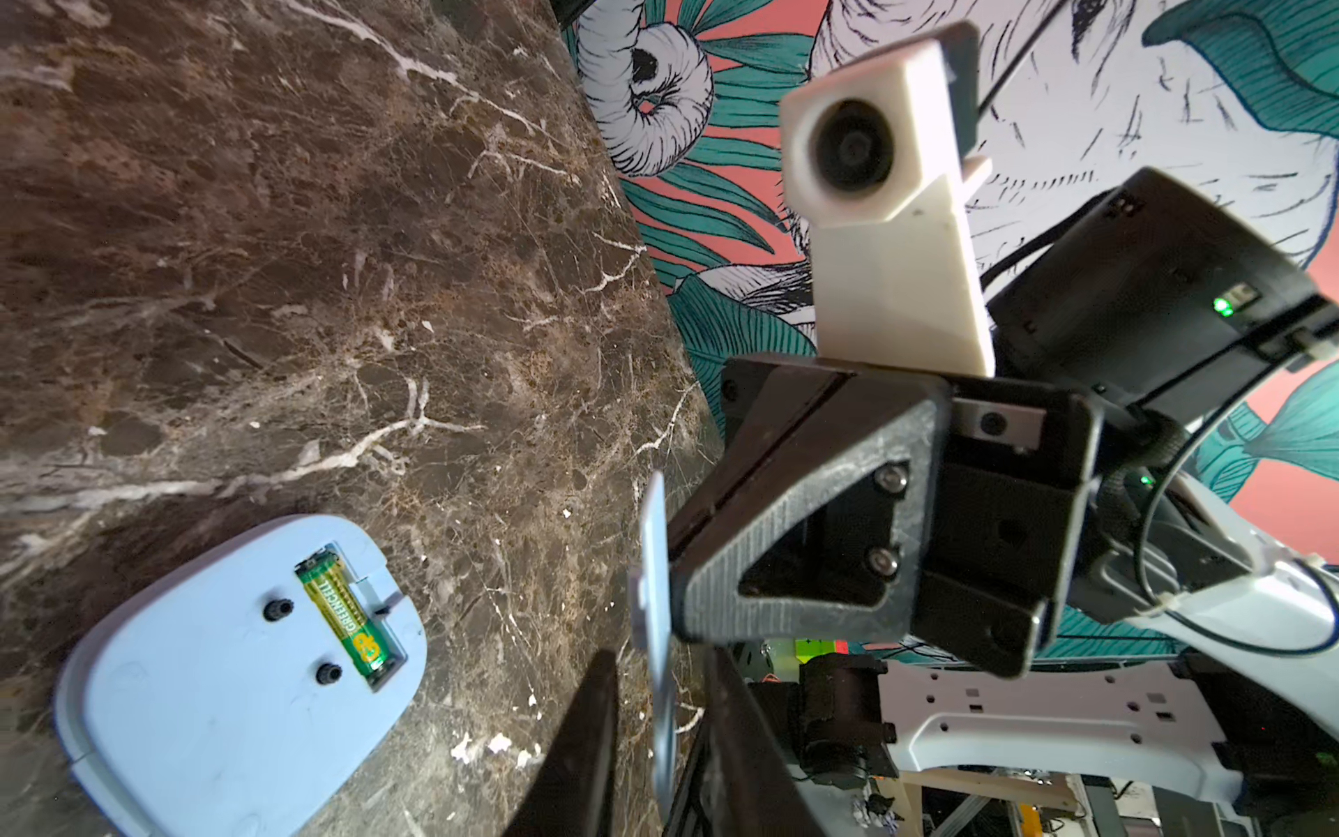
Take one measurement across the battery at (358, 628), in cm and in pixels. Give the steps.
Actual size ≈ 5.6 cm
Endpoints: (312, 556), (388, 674)
Apparent size = √((388 - 312)² + (674 - 556)²) = 140 px
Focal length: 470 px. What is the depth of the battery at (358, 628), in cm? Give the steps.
Depth = focal length · actual size / apparent size = 470 · 5.6 / 140 = 18.8 cm
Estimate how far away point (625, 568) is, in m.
0.398
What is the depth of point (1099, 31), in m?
0.440
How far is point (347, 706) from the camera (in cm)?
17.8
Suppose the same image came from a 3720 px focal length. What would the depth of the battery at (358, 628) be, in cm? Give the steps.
Depth = focal length · actual size / apparent size = 3720 · 5.6 / 140 = 148.8 cm
